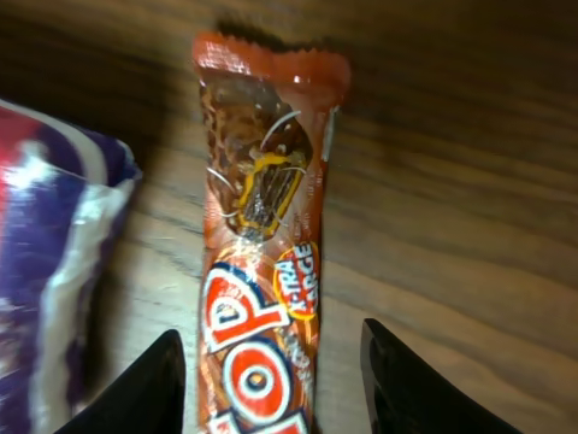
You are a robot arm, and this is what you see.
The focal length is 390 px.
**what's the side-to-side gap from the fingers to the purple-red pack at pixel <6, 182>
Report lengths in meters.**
Maybe 0.061 meters to the left.

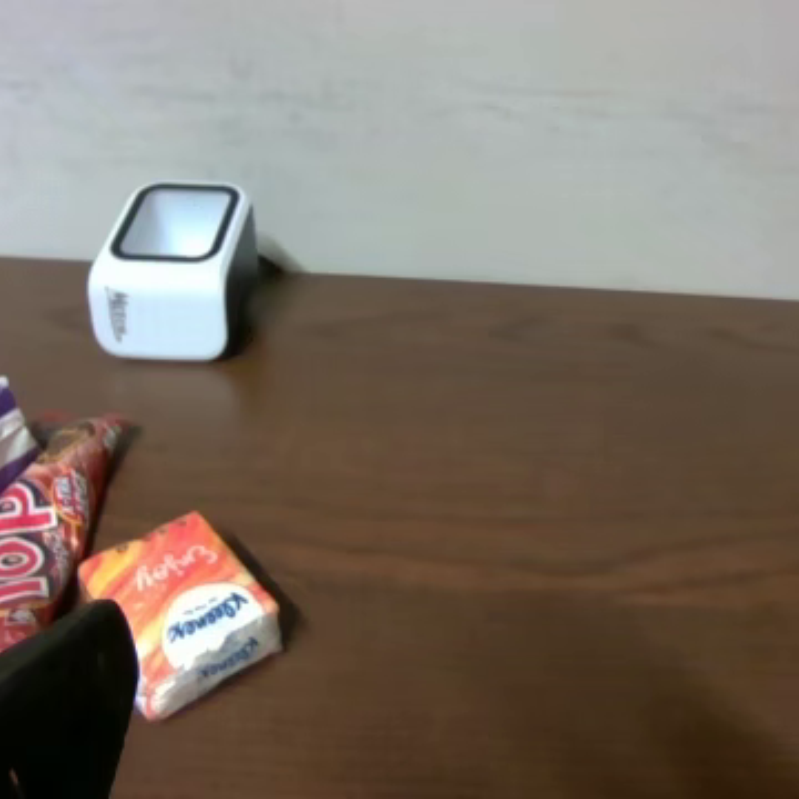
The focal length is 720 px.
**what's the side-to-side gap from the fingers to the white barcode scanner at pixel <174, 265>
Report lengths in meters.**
Maybe 0.199 meters to the left.

